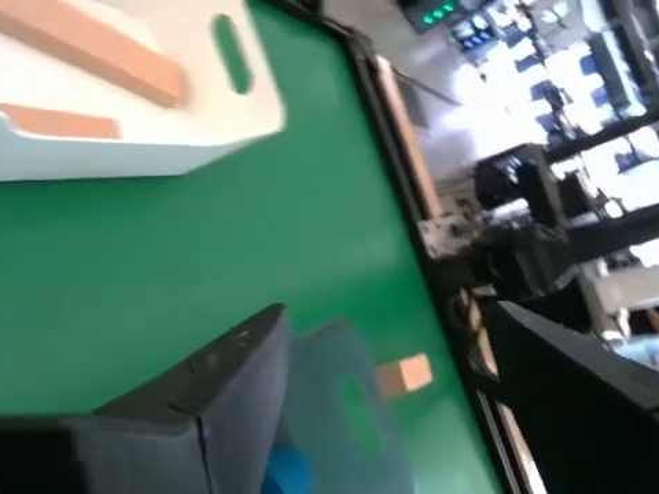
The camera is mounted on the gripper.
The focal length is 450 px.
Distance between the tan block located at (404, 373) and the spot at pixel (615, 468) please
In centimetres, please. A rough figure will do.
36 cm
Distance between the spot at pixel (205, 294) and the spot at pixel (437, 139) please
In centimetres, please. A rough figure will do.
349 cm
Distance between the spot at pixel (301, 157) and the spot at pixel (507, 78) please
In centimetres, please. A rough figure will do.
477 cm
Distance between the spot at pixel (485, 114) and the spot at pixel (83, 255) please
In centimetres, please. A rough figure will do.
498 cm
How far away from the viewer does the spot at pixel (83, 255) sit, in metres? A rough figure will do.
Somewhere near 0.24 m.
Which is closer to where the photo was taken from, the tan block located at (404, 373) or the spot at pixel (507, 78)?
The tan block located at (404, 373) is nearer.
